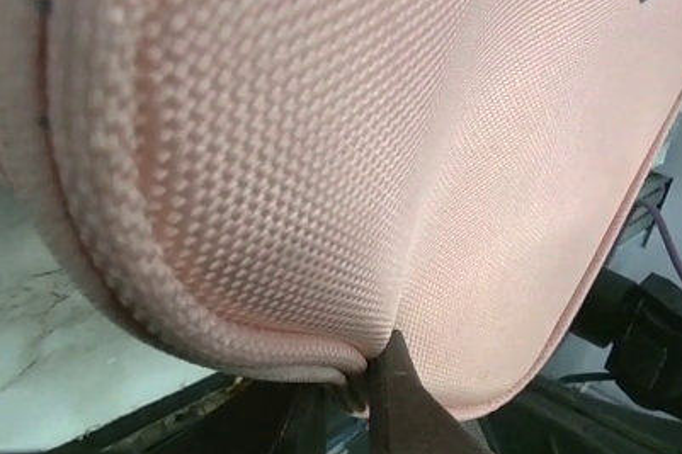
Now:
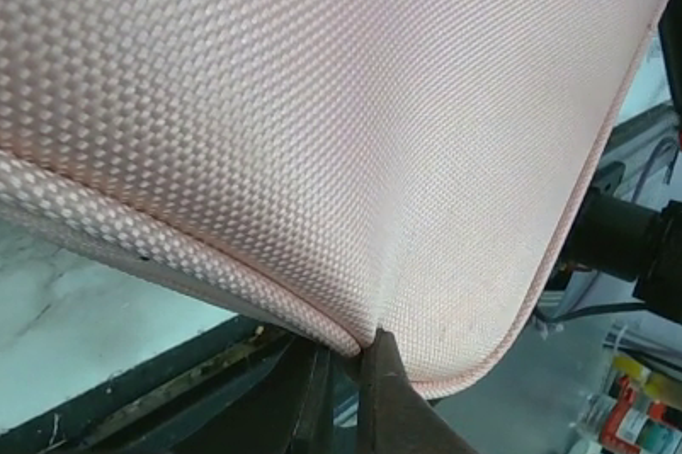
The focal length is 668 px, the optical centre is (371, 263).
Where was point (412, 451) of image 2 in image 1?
on the gripper
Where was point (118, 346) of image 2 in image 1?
[98, 399]
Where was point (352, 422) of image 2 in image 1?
on the gripper
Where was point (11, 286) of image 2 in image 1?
out of view
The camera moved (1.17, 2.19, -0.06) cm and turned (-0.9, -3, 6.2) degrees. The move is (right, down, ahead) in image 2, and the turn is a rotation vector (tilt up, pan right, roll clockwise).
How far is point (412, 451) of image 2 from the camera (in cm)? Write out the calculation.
In image 1: it moves with the camera, so can't triangulate
Depth ≈ 8.0 cm
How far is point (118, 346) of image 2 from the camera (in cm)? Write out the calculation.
In image 1: (98, 399)
Lens distortion: small
Corrected for the turn = (98, 399) rotated by (0.9, 3, -6.2) degrees = (154, 412)
Shift in y = 412 − 346 = 66 px
Pixels from centre = 412 − 263 = 149 px
Depth = (focal length × move down − pixels from centre × move ahead) / shift = (668 × 2.19 − 149 × (-0.06)) / 66 = (1462.92 − (-8.94)) / 66 = 1471.86 / 66 = 22.3 cm
